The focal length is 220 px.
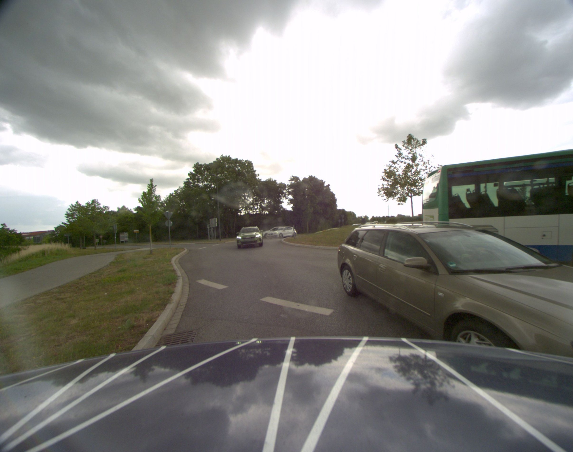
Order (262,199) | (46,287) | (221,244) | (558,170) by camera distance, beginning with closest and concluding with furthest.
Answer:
(558,170) → (46,287) → (221,244) → (262,199)

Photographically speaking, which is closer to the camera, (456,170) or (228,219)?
(456,170)

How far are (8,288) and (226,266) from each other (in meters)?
6.93

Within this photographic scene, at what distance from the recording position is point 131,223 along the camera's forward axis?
63.8 metres

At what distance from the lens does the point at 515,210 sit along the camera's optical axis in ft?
17.5

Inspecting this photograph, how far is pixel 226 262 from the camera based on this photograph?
10.7m

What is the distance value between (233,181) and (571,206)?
39139 millimetres

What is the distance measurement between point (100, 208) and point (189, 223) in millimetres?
21258

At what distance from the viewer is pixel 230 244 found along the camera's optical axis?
21.9 metres

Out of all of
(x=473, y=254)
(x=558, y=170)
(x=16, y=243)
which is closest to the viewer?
(x=473, y=254)

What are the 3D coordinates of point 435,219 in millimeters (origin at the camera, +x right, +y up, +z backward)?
(4121, 164, -5843)

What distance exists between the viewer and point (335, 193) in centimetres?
6304

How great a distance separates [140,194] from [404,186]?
2002 centimetres

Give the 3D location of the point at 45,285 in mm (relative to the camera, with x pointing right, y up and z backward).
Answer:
(-8042, -2012, -7451)

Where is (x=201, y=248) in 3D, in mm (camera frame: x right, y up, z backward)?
(-7563, -2049, -19535)

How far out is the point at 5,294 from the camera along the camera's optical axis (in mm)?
6569

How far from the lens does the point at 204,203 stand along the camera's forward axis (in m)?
44.2

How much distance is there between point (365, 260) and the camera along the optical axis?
4078mm

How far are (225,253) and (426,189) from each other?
11583 mm

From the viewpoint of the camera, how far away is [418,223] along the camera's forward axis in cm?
610

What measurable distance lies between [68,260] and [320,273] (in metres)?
19.3

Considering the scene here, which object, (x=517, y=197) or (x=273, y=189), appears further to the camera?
(x=273, y=189)

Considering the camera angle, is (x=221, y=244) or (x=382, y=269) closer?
(x=382, y=269)
